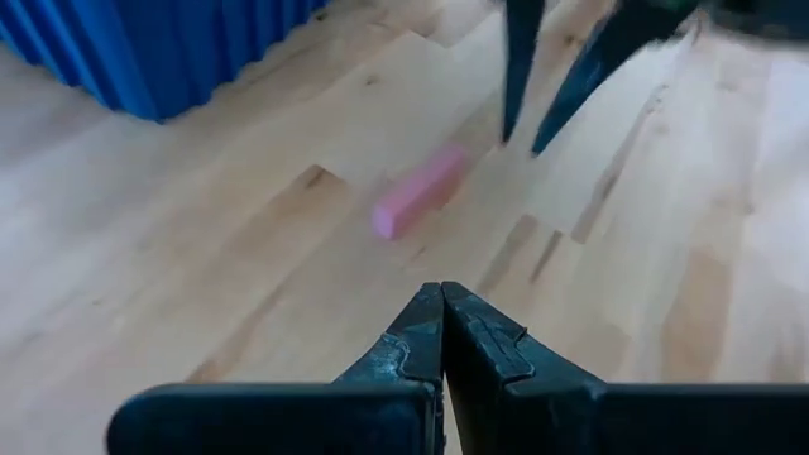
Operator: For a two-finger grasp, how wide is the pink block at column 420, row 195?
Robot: 0.028 m
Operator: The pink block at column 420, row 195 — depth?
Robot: 0.268 m
